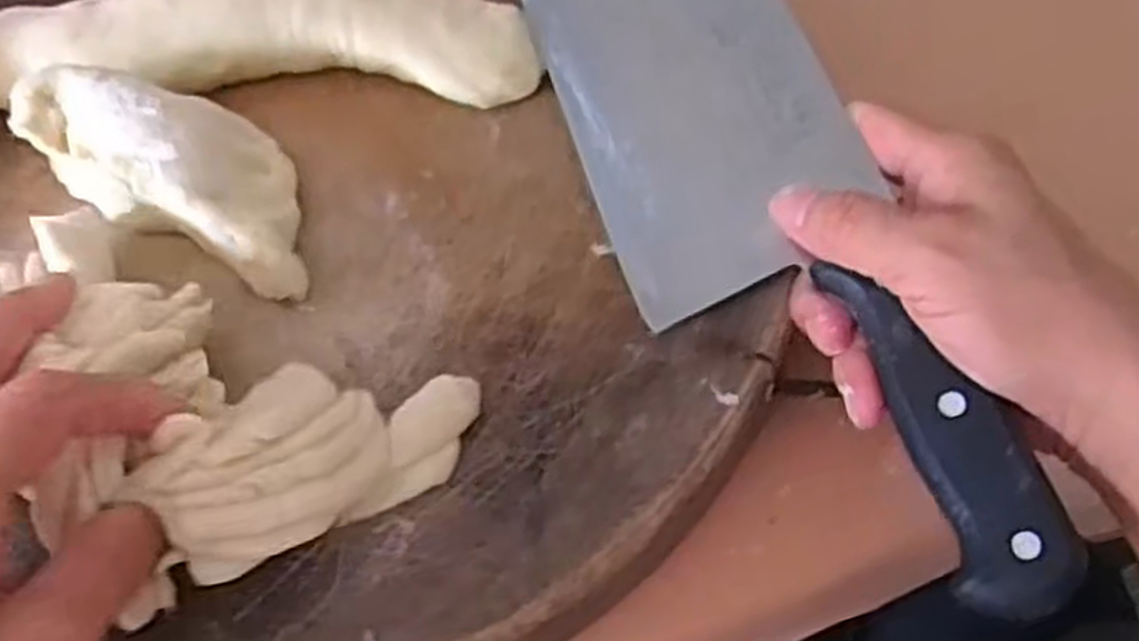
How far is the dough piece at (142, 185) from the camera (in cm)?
31.6
